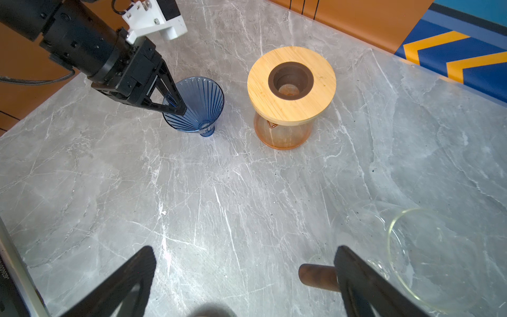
whats the distance to the brown handle @ (317, 276) from the gripper fingers
Use a full sentence.
Answer: From the fingertips, the distance to the brown handle @ (317, 276) comes to 0.15 m.
Estimate the vertical offset, in the gripper's frame, from the end-effector axis to the wooden-topped stand @ (291, 76). Use a full sentence.
Answer: From the hand camera's perspective, the wooden-topped stand @ (291, 76) is offset from the gripper centerline by 0.06 m up.
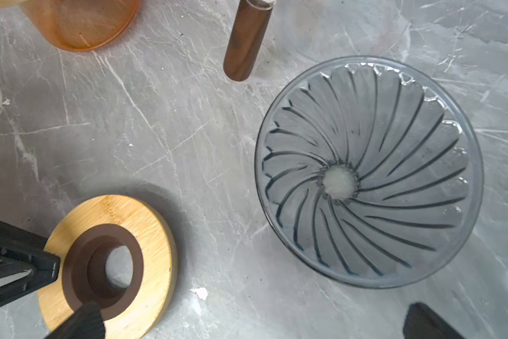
whats the distance to the brown handle @ (252, 17) from the gripper fingers
Use a full sentence.
Answer: From the fingertips, the distance to the brown handle @ (252, 17) comes to 0.15 m.
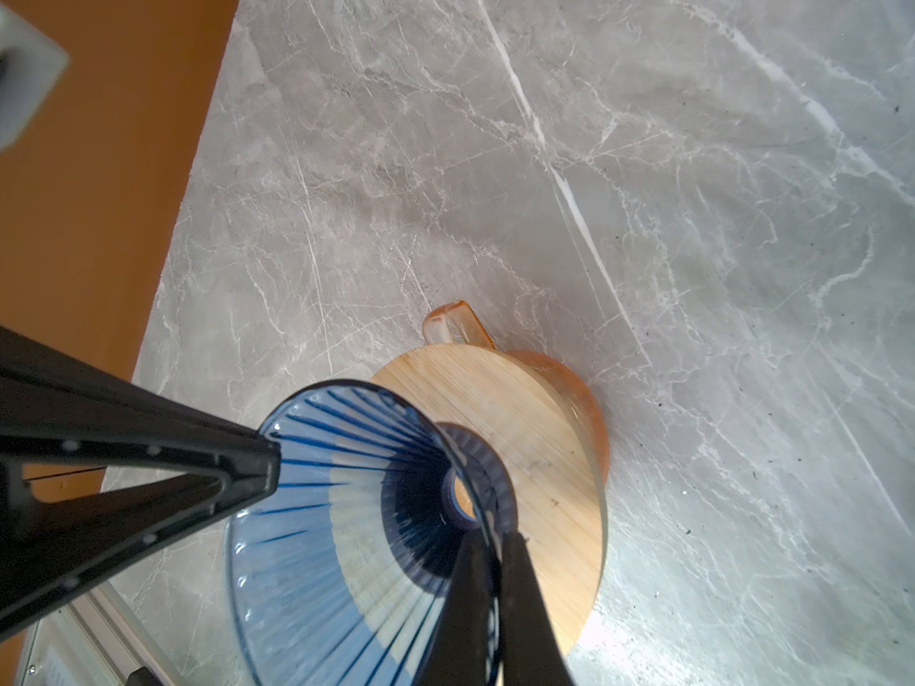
whats the distance to the wooden-topped stand @ (512, 396) from the gripper fingers
Use a full sentence.
Answer: From the fingertips, the distance to the wooden-topped stand @ (512, 396) comes to 0.05 m.
